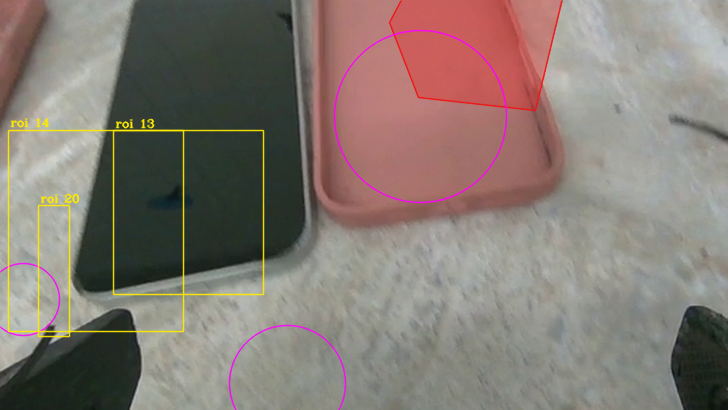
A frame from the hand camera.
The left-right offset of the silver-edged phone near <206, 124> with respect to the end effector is 7 cm left.
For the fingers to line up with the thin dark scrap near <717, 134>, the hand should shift 10 cm right.
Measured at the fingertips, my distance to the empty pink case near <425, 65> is 12 cm.
